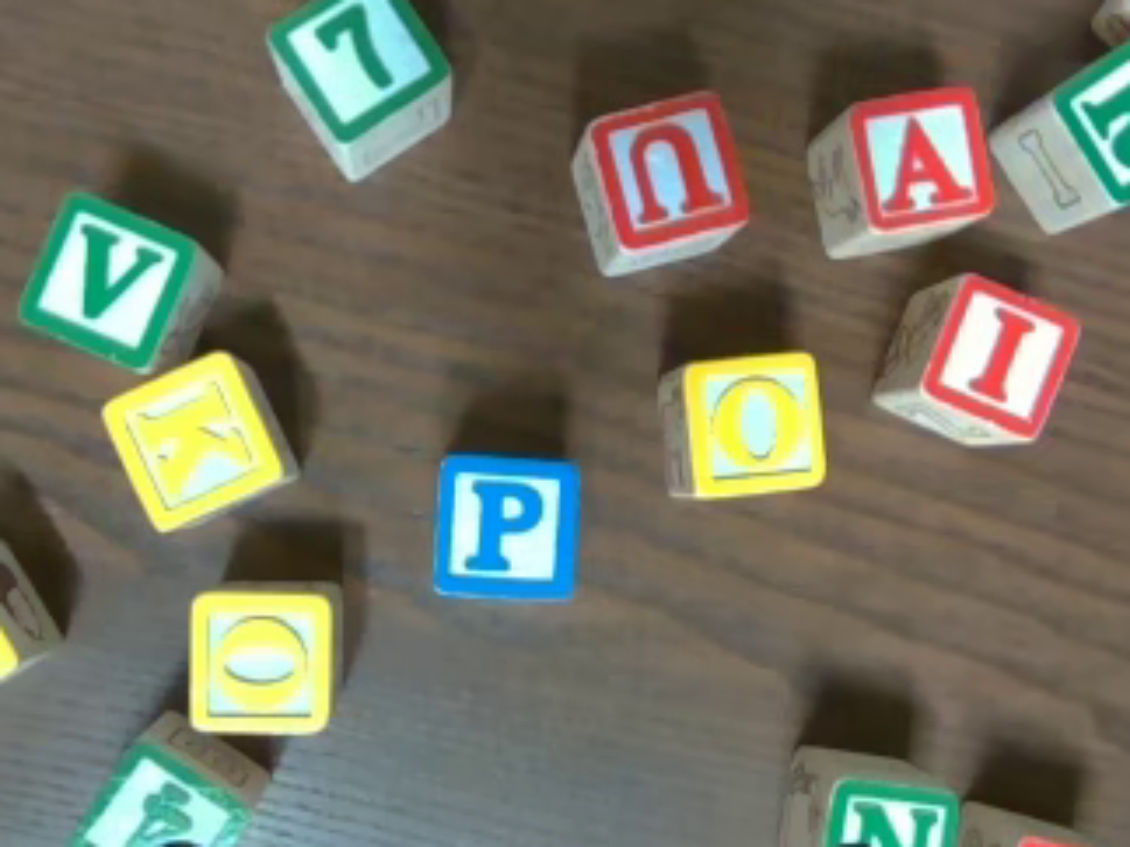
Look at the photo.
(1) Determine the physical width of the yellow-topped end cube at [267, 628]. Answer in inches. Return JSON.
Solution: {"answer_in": 1.2}
